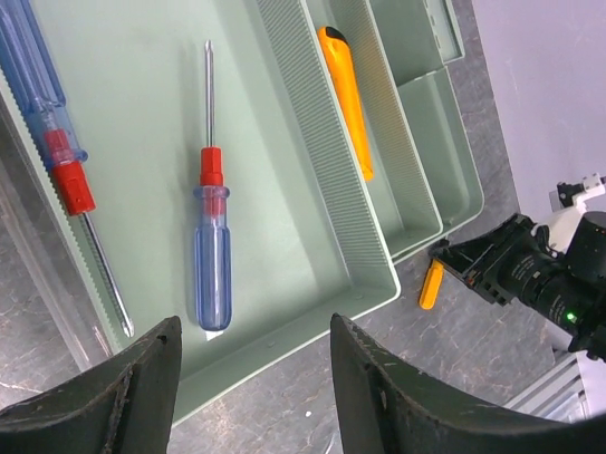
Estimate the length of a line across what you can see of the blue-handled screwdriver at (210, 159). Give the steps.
Real size ≈ 16.9 cm
Edge pixels: (208, 40), (214, 330)
Size in the image = √((214 - 208)² + (330 - 40)²) = 290 px
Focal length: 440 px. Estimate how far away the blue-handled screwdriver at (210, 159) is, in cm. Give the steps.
Depth = focal length · real size / size in the image = 440 · 16.9 / 290 = 25.6 cm
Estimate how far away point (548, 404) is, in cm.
71.4
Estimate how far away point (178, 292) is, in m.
0.25
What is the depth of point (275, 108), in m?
0.28
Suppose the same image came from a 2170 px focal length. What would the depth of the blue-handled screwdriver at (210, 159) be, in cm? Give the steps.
Depth = focal length · real size / size in the image = 2170 · 16.9 / 290 = 126.5 cm
